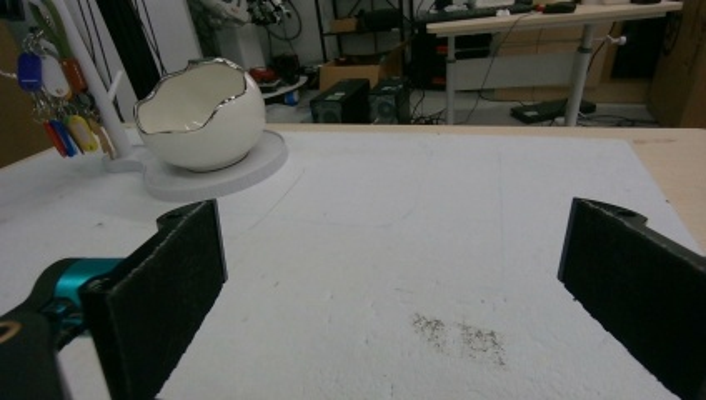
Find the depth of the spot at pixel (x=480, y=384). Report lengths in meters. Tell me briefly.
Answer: Roughly 0.178 meters from the viewpoint.
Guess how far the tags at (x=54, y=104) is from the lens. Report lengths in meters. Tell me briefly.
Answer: Close to 0.406 meters.
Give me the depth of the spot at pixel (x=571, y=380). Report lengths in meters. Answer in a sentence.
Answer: The spot at pixel (x=571, y=380) sits about 0.174 meters away.
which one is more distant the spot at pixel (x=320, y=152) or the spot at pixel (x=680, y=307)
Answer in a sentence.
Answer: The spot at pixel (x=320, y=152) is further.
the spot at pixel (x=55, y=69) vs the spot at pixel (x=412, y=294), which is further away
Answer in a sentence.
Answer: I think the spot at pixel (x=55, y=69).
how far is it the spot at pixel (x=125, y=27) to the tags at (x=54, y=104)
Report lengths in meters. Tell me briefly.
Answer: 1.106 meters or so.
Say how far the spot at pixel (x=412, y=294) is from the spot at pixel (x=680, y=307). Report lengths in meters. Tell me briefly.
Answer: approx 0.176 meters
